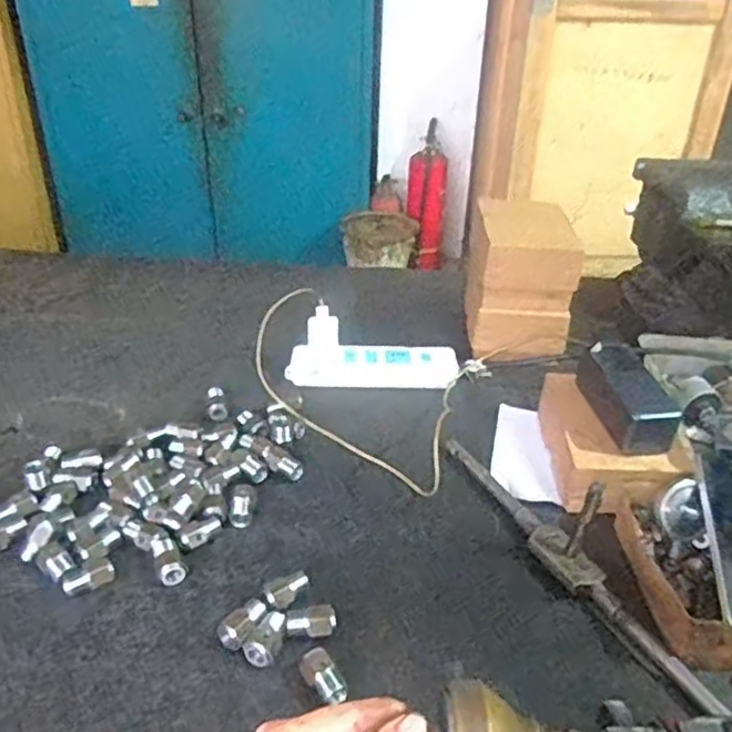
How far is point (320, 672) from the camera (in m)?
0.539
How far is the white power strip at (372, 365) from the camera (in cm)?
89.6
